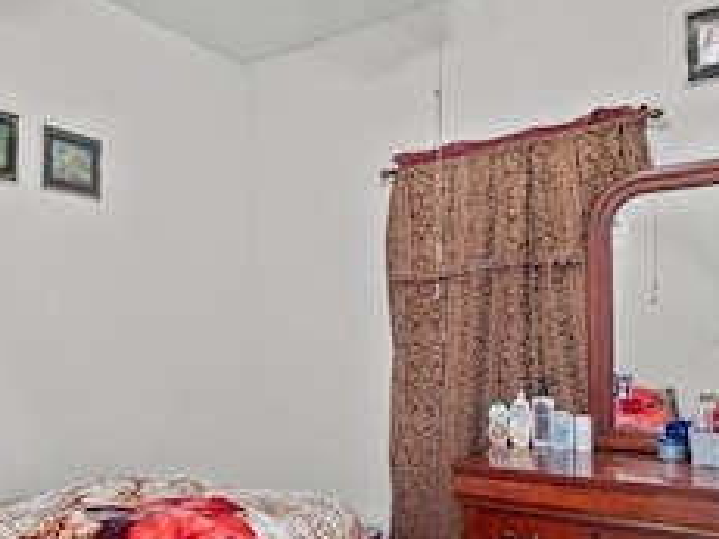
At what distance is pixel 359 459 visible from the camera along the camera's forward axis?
316 cm

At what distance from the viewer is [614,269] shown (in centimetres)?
271

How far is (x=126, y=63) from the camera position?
2934mm

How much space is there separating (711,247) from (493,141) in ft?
2.71

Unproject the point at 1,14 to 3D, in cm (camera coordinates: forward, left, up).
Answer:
(244, 125, 87)

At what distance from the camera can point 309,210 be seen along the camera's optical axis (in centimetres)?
337

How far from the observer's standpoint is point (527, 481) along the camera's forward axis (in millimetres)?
2228

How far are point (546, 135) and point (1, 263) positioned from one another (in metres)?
1.98

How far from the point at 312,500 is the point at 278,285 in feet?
4.83

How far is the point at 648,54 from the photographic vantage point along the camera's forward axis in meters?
2.77

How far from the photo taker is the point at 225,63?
348cm

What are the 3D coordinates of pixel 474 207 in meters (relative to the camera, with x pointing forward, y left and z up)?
(2.94, -0.39, 0.21)

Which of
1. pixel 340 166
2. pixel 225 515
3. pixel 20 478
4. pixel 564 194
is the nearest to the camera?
pixel 225 515

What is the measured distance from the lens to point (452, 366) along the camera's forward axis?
9.49 ft

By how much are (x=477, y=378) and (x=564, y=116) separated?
1.00 m

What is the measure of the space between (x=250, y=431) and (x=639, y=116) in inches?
80.4

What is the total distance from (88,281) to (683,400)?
6.97ft

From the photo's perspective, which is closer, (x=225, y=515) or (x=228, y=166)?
(x=225, y=515)

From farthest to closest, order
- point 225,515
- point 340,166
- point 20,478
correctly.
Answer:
point 340,166, point 20,478, point 225,515

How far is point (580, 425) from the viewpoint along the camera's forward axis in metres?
2.60

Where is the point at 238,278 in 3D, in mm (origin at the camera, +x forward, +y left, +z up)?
(3412, 609, -62)

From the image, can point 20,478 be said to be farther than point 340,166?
No
